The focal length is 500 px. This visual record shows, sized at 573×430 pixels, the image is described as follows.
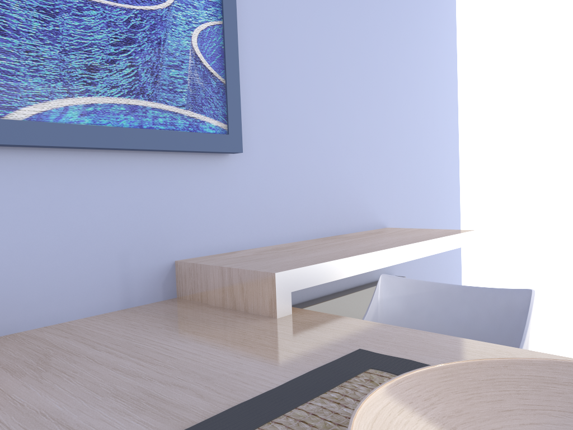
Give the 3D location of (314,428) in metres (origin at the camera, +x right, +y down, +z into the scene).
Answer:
(0.04, 0.30, 0.70)

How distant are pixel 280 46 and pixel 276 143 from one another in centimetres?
39

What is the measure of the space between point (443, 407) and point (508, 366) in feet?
0.47

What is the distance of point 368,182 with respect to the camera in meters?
2.44

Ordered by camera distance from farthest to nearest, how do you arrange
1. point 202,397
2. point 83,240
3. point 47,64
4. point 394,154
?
point 394,154, point 83,240, point 47,64, point 202,397

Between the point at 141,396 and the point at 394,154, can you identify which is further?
the point at 394,154

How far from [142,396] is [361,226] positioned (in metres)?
1.69

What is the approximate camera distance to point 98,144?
1358mm

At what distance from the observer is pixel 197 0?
1.60 m

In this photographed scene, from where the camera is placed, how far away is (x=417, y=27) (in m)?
2.78

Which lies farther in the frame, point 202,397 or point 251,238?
point 251,238

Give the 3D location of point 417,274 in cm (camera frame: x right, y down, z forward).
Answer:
(74, 34, 280)

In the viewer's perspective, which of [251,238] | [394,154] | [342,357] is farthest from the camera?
[394,154]

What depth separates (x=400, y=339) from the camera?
110 cm

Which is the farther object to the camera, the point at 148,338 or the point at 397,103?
the point at 397,103

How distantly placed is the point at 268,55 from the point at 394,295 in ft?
3.44

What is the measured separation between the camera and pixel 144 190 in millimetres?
1542

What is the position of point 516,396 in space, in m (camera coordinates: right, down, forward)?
(0.31, 0.24, 0.67)

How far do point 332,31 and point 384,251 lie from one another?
1.09 meters

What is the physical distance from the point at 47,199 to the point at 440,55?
2456mm

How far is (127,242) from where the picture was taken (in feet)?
4.93

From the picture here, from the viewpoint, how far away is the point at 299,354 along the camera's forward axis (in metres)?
1.02

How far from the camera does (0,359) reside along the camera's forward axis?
107cm
